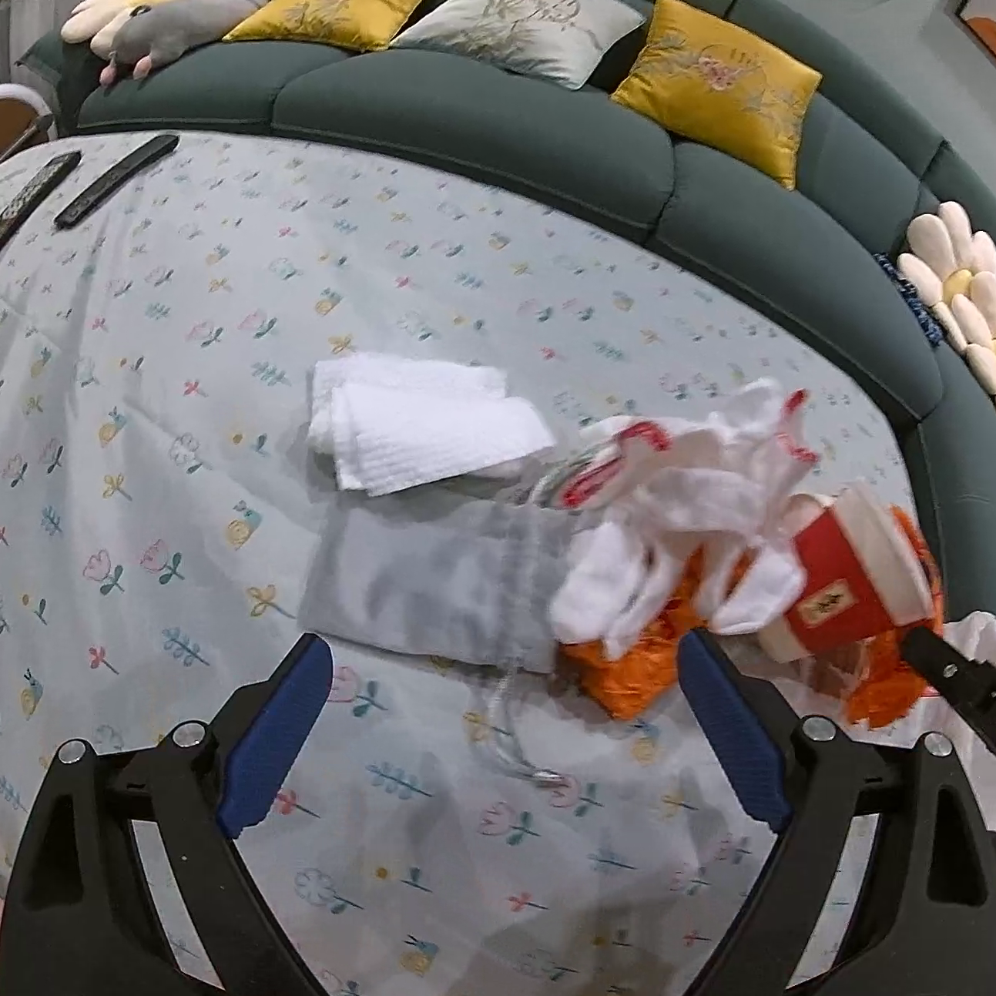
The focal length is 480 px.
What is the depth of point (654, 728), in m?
0.18
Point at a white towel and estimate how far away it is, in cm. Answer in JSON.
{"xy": [394, 440], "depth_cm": 19.1}
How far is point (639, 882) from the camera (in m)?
0.15
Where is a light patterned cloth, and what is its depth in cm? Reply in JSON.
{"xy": [107, 491], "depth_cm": 16.3}
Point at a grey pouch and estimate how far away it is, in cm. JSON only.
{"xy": [437, 571], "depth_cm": 18.4}
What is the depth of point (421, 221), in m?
0.29
